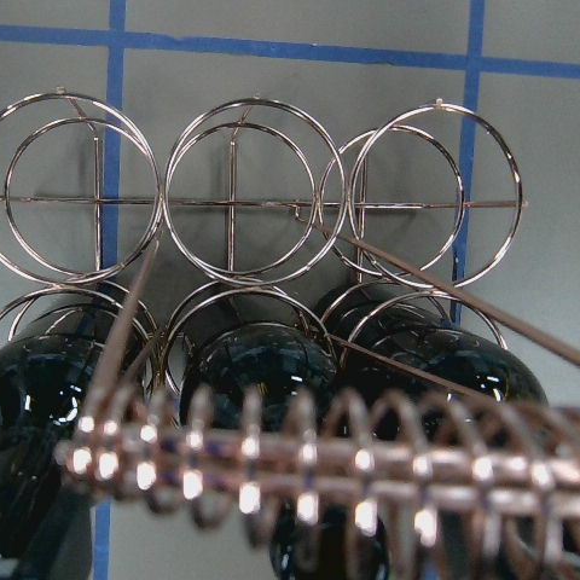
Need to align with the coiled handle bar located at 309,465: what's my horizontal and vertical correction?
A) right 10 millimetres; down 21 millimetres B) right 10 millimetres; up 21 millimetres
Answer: B)
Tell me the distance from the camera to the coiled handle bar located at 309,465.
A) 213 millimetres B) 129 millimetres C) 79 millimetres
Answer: B)
